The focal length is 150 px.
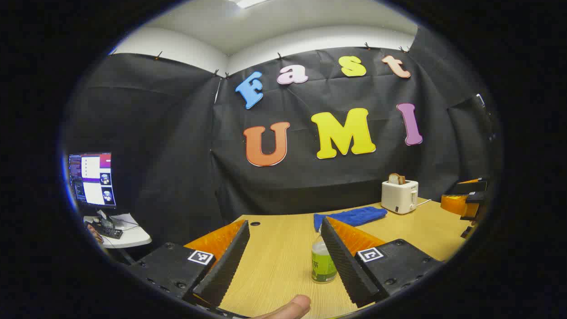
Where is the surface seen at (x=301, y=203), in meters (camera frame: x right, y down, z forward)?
(0.097, 0.272, 0.740)

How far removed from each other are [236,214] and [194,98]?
923mm

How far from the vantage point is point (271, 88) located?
848 millimetres

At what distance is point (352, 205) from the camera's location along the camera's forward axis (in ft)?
2.259

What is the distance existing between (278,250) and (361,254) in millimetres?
416

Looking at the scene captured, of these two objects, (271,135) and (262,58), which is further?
(262,58)

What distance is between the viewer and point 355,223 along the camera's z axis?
481 millimetres

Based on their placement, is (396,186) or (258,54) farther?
(258,54)

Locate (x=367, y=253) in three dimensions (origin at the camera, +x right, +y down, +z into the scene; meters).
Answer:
(0.055, 0.069, 0.062)

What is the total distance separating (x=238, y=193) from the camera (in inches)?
32.68

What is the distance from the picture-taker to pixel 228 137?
0.843 m

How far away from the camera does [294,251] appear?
14.45 inches

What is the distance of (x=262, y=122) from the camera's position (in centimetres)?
83.8

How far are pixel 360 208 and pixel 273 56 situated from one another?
1525 mm

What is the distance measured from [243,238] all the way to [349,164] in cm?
69.2

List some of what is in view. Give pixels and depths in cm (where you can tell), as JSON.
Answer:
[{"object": "monitor", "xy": [90, 178]}, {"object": "clear water bottle", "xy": [324, 264]}, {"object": "wooden table", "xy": [274, 267], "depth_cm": 28.6}]

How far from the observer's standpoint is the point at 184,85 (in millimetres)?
677

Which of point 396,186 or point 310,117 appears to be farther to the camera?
point 310,117
